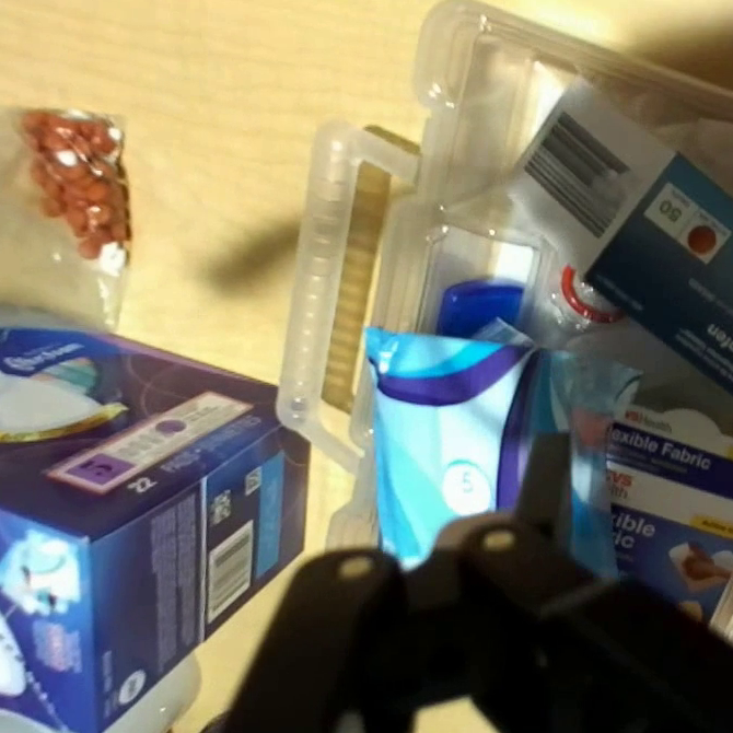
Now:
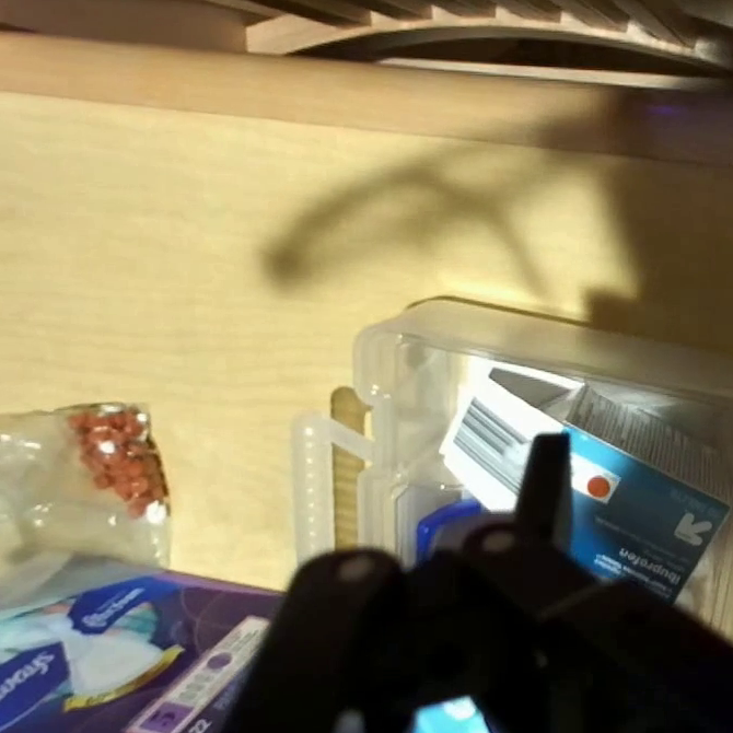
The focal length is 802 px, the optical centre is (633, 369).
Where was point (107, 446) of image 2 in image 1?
[68, 157]
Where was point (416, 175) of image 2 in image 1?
out of view
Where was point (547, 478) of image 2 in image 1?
on the gripper
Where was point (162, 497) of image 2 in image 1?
[123, 239]
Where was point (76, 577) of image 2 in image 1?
[0, 317]
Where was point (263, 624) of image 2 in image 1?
[226, 402]
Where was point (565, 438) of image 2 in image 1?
moved
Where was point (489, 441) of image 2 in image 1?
[574, 168]
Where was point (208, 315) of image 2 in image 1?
[221, 9]
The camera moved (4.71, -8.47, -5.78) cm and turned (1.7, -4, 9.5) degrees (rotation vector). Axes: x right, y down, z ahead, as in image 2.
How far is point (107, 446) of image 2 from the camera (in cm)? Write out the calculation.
Match in image 1: (68, 157)
Lens distortion: small
Without the rotation = (68, 157) rotated by (-1.7, 4, -9.5) degrees = (127, 278)
Disparity in y = 278 - 446 = -168 px
Pixels from centre = 278 - 369 = -91 px
Depth = (focal length * move down - pixels from centre * move ahead) / disparity = (802 * (-8.47) - (-91) * (-5.78)) / (-168) = (-6792.94 - 525.98) / (-168) = -7318.92 / (-168) = 43.6 cm
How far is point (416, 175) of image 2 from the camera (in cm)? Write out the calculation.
Match in image 1: out of view, so can't triangulate
Depth by eye: about 35.9 cm
